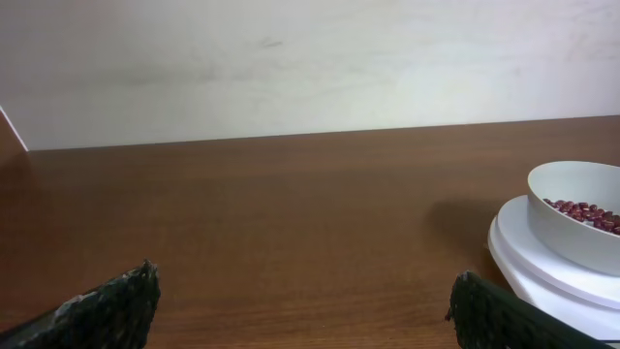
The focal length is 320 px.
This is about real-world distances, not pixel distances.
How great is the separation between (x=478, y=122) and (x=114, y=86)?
2.299ft

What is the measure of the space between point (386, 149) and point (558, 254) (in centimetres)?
31.9

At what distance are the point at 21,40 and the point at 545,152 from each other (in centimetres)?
89.9

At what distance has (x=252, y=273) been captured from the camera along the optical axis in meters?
0.321

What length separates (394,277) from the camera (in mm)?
308

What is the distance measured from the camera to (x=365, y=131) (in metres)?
0.624

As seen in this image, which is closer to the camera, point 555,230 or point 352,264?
point 555,230

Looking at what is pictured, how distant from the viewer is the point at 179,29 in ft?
1.739

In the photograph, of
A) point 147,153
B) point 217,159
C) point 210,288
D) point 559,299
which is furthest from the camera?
point 147,153

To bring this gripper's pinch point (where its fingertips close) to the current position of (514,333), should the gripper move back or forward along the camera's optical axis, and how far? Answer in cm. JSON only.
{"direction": "back", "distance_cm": 2.5}

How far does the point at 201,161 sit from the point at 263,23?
0.844 ft

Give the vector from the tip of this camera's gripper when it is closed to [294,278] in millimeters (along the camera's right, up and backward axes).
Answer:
(-15, -69, -218)

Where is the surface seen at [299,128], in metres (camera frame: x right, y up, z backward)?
(-0.021, 0.092, -0.625)

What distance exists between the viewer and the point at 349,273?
12.38 inches

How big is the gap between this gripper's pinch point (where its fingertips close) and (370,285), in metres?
0.226

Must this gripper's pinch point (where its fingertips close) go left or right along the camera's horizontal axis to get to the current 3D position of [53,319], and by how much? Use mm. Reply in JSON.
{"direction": "left", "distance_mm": 50}

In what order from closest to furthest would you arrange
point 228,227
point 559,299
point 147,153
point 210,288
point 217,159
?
1. point 559,299
2. point 210,288
3. point 228,227
4. point 217,159
5. point 147,153

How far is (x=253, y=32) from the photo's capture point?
21.13 inches

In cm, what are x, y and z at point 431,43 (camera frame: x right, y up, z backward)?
(21.3, 23.2, -55.2)

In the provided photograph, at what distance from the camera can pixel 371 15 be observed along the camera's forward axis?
1.736 feet

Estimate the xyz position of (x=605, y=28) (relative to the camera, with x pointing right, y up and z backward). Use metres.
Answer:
(0.516, 0.256, -0.546)

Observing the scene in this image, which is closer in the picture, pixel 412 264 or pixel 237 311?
pixel 237 311

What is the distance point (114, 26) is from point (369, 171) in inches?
19.20

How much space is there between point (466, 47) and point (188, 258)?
563mm

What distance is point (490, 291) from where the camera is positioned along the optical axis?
0.080m

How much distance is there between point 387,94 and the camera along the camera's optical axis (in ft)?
1.956

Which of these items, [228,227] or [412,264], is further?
[228,227]
